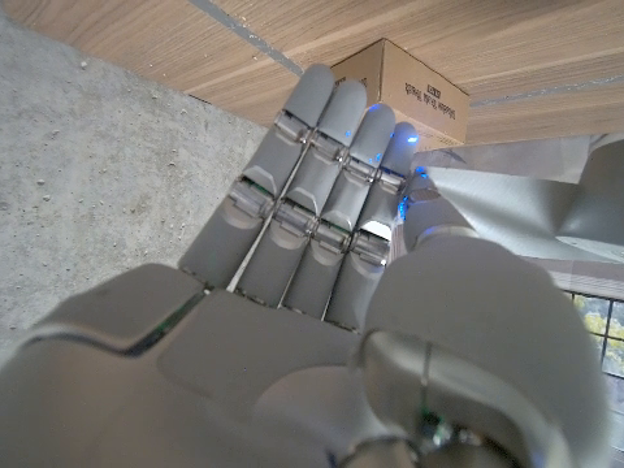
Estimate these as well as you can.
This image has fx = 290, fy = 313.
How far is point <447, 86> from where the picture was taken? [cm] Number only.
39.6
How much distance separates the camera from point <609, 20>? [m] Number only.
0.272
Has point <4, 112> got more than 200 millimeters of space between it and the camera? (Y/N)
Y
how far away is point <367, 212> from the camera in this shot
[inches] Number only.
4.6
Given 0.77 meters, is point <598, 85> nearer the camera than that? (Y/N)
Y
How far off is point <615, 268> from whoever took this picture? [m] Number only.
0.531
